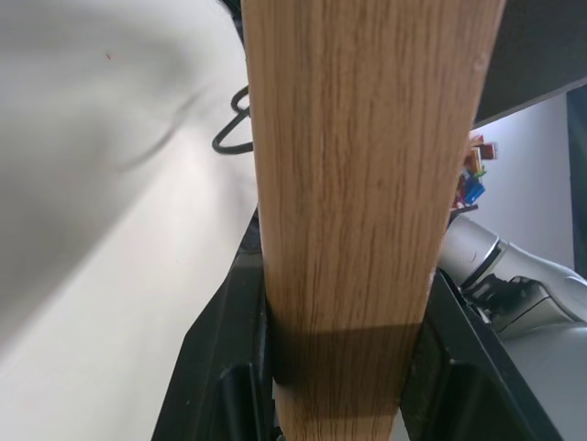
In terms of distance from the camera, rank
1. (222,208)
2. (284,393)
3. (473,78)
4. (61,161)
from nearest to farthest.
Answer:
1. (473,78)
2. (284,393)
3. (61,161)
4. (222,208)

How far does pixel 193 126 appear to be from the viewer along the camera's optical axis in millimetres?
333

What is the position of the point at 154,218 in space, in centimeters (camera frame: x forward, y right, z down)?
(24.7, -9.5, -0.3)

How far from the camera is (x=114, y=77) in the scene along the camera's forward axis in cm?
24.5

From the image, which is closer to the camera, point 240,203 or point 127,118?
point 127,118

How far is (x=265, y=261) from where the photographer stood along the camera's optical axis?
0.07 meters

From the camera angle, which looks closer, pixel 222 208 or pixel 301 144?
pixel 301 144

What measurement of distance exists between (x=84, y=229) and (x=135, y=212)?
42mm

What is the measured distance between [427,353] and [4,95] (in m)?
0.21

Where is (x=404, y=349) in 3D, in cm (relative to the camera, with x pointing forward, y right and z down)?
(6.7, 2.1, 2.4)

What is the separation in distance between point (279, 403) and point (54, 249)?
147mm

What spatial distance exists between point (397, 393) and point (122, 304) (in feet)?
0.57

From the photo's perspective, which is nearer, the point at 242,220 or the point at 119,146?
the point at 119,146

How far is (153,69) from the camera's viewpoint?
0.29m

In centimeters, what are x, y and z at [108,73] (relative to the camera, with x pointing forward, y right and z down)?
(24.1, -12.4, -10.0)

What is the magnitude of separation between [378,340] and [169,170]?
0.25 meters

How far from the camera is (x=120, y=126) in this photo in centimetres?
24.0

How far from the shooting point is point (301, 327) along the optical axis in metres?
0.07

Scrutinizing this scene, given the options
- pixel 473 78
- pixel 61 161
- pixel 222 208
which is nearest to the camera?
pixel 473 78

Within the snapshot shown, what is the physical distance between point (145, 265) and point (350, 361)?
0.624 ft

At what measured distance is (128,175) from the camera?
9.25 inches

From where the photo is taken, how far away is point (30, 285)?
0.519 feet

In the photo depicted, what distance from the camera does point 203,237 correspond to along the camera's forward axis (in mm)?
300
